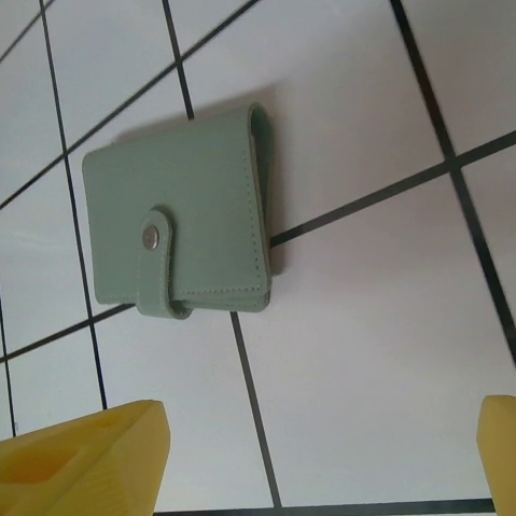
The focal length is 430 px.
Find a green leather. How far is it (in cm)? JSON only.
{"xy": [192, 180], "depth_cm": 17.2}
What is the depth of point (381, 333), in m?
0.143
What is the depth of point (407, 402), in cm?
13.7
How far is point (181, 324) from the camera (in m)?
0.192
